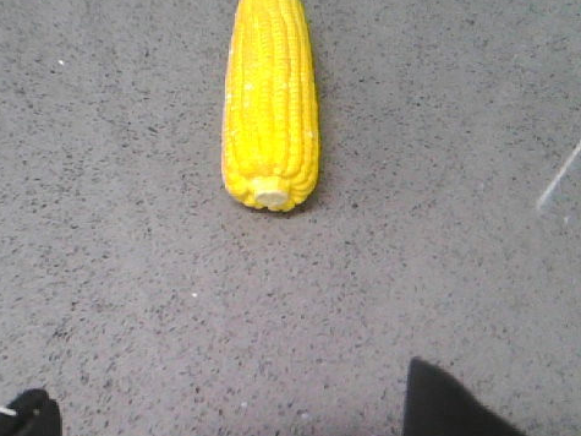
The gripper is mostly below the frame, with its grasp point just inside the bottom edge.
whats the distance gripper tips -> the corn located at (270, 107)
About 22.2 centimetres.
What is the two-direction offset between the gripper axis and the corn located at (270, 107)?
1.9 centimetres right, 3.8 centimetres up.
